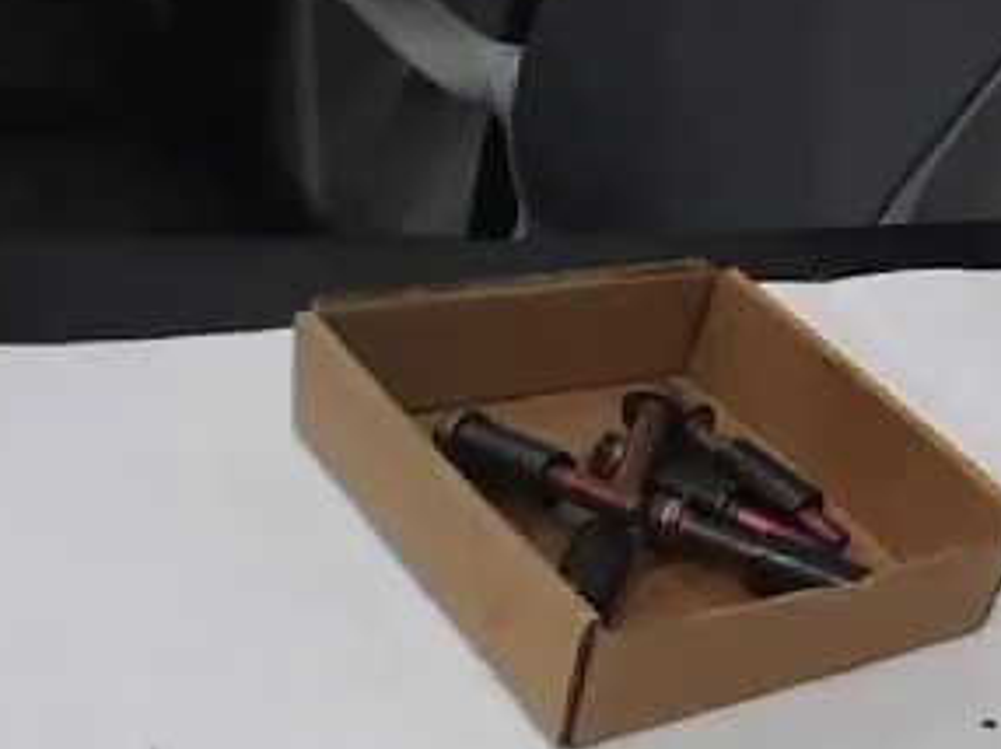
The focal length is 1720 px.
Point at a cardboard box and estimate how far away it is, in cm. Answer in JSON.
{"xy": [533, 351], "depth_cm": 53.9}
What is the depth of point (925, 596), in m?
0.469
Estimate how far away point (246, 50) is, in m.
2.040
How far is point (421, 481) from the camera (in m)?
0.442
